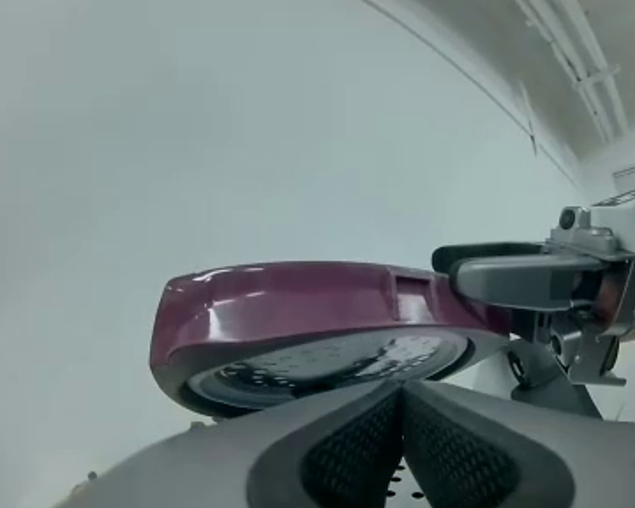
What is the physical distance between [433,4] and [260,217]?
5.254 feet

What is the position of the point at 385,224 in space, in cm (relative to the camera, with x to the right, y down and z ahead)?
(15.8, -7.0, 61.7)

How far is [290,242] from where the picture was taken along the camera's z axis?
20.51 inches

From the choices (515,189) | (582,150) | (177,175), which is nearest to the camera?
(177,175)

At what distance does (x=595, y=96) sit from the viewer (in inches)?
45.63

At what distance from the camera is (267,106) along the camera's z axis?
545 millimetres

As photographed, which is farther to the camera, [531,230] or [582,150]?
[582,150]

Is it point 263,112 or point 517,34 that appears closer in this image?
point 263,112

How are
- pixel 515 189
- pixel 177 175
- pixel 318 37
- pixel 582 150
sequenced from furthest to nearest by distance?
pixel 582 150 > pixel 515 189 > pixel 318 37 > pixel 177 175

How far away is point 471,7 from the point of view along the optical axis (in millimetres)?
1256

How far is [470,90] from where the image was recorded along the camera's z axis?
936mm

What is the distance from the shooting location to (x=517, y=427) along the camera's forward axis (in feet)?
0.170

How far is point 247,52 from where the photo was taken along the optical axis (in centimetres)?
54.4

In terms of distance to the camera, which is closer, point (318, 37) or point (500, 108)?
point (318, 37)

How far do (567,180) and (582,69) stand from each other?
0.870 m

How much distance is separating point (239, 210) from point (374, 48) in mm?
687

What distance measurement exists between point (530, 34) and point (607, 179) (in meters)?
1.544

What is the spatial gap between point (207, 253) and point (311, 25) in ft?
2.184

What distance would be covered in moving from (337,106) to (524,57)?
216.7 cm

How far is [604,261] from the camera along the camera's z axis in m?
0.103

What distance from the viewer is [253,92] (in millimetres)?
538

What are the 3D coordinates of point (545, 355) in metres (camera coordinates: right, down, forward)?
(0.711, 0.344, 0.618)

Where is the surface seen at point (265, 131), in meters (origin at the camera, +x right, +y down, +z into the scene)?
(-0.115, -0.247, 0.535)
